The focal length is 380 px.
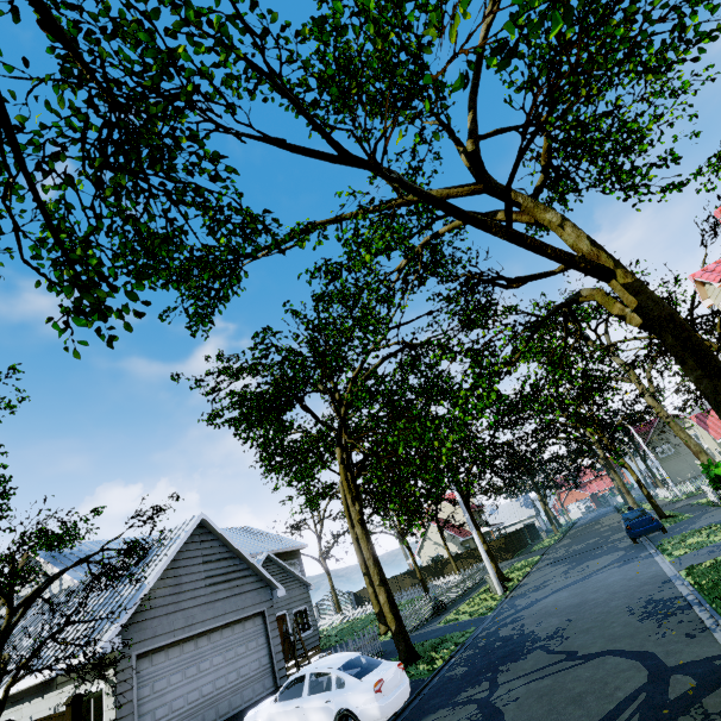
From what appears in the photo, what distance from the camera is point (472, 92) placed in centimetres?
915

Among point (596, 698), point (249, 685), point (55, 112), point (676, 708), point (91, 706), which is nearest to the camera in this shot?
point (55, 112)

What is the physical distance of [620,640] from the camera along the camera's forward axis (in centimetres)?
843

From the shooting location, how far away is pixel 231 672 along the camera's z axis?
483 inches

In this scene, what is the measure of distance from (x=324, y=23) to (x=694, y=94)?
34.2ft

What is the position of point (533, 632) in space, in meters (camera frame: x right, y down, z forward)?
(5.21, 8.23, 11.43)

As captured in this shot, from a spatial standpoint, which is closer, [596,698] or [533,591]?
[596,698]

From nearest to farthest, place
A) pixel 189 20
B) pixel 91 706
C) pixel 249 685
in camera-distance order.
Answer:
pixel 189 20 → pixel 91 706 → pixel 249 685

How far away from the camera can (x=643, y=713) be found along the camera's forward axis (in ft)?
18.1

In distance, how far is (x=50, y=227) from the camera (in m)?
3.40

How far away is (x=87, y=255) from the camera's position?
553 centimetres

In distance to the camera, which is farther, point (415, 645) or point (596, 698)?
point (415, 645)

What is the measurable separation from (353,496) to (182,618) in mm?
6830

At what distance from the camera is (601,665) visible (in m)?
7.55

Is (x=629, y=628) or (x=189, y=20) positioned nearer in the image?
(x=189, y=20)

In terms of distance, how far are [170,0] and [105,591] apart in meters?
16.5

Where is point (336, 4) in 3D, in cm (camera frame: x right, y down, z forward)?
(-24, -344, 374)

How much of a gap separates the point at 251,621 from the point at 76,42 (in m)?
16.3

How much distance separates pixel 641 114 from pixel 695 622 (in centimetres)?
1224

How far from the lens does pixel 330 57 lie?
4834 mm

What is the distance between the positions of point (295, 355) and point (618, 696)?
894cm

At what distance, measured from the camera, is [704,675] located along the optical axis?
5934mm

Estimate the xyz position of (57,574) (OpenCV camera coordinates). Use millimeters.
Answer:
(-8588, 6061, 10561)
